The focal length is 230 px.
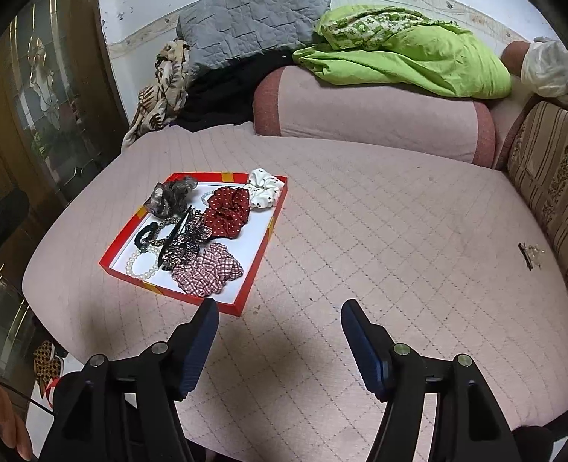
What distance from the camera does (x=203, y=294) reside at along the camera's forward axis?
257 mm

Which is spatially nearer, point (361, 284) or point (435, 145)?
point (361, 284)

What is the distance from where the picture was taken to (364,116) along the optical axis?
1.878ft

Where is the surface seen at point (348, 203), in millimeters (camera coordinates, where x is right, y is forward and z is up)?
(116, 405, 50)

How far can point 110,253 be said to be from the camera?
0.318 m

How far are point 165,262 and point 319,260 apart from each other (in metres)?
0.214

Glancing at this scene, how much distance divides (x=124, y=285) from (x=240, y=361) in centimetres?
22.6

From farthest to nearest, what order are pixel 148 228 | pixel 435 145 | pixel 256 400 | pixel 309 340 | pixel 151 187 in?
pixel 435 145
pixel 151 187
pixel 148 228
pixel 309 340
pixel 256 400

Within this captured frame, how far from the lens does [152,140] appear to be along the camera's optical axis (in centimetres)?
72.6

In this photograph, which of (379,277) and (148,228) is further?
(148,228)

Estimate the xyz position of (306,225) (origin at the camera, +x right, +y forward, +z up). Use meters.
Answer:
(0.036, 0.372, 0.008)

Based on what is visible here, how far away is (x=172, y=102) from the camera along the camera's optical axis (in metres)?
0.736

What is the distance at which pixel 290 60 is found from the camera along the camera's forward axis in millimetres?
637

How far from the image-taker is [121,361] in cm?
6.2

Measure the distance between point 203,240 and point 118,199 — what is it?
1.234ft

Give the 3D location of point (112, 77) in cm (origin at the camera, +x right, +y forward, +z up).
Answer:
(-91.4, 77.8, 84.5)

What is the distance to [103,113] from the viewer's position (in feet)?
2.738

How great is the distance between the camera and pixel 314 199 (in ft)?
1.371

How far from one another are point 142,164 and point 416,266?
2.476ft

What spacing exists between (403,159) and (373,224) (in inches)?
10.96

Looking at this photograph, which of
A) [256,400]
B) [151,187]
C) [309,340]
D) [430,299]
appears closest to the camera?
[256,400]

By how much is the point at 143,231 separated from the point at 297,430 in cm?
38.9

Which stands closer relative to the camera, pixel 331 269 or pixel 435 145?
pixel 331 269
